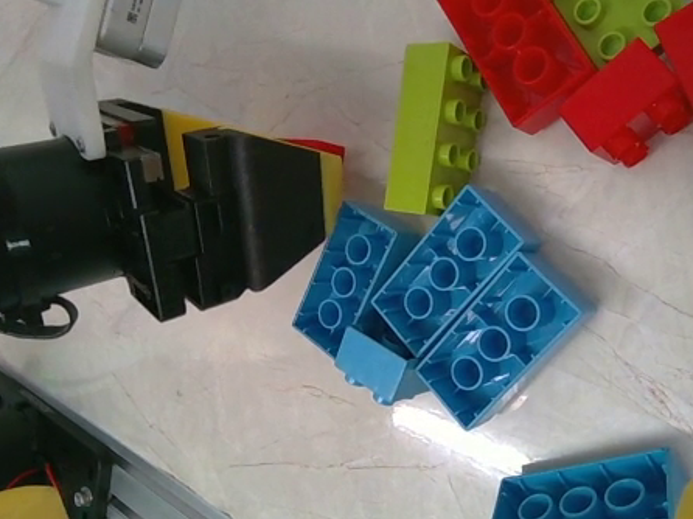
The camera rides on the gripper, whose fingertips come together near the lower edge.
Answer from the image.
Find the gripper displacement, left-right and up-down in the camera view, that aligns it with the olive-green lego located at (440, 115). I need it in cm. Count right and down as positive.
[2.8, -2.9]

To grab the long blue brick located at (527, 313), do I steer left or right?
right

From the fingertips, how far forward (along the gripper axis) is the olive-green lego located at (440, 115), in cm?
16.3

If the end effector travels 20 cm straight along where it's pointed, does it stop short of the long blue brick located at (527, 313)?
no

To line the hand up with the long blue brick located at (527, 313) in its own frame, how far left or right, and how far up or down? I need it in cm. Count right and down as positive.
[5.9, 3.4]

